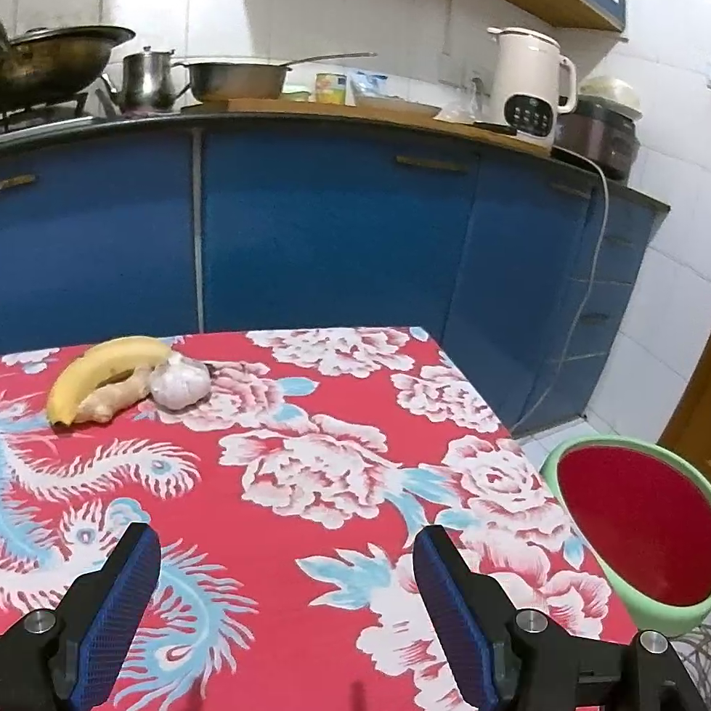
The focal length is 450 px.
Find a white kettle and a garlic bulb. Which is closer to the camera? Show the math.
White kettle: at (526, 84), depth ≈ 66.5 cm
Garlic bulb: at (179, 382), depth ≈ 36.9 cm
Comparison: 36.9 < 66.5
Answer: garlic bulb
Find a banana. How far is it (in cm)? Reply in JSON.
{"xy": [98, 371], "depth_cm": 38.7}
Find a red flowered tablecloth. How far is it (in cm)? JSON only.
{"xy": [301, 498], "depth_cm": 31.2}
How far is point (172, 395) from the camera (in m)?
0.370
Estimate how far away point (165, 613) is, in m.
0.234
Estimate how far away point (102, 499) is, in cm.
29.9
